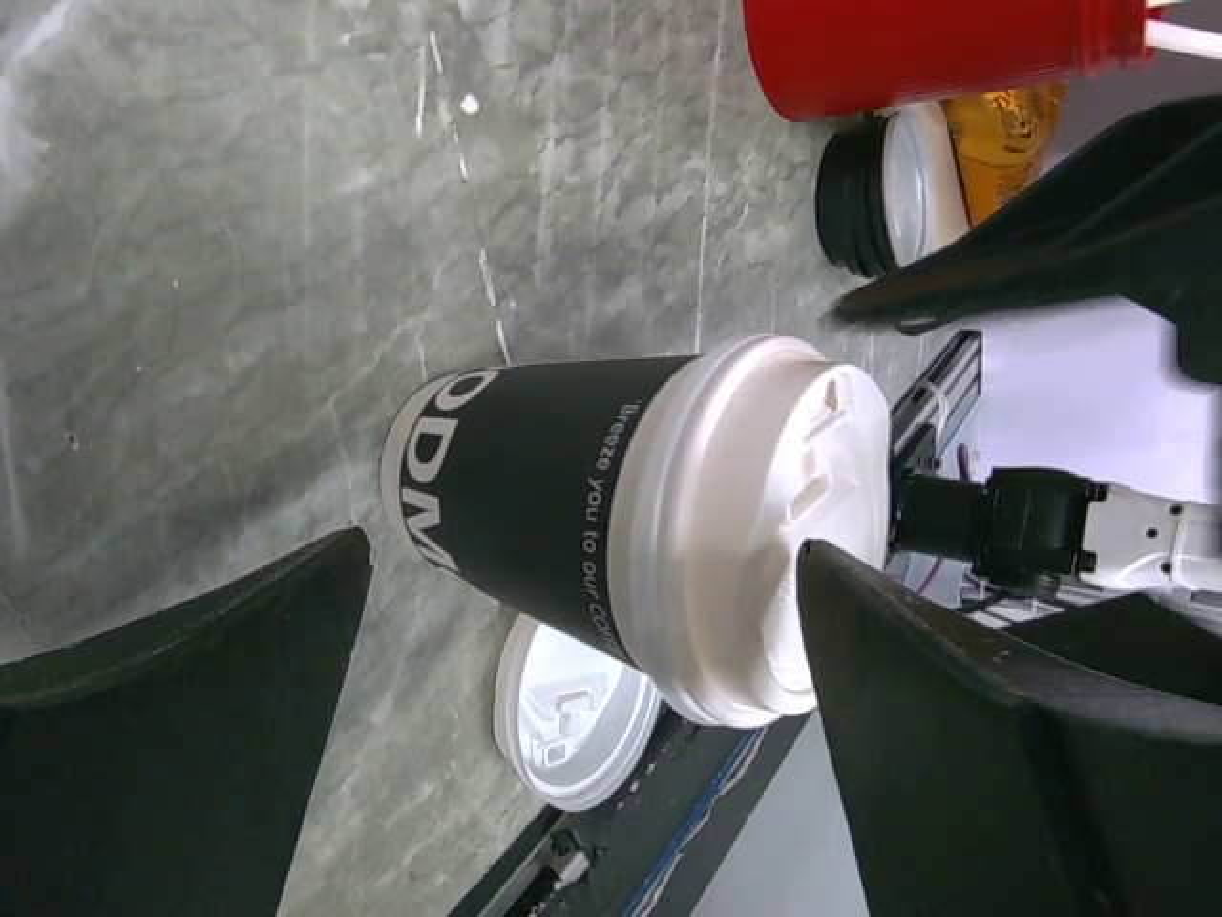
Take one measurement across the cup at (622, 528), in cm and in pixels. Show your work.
True size ~ 7.0 cm
Edge pixels: (569, 635), (709, 354)
Size in pixels = sqrt((709 - 569)**2 + (635 - 354)**2) = 314 px
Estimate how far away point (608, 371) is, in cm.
18.0
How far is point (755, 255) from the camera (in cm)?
37.7
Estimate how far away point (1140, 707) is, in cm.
6.8
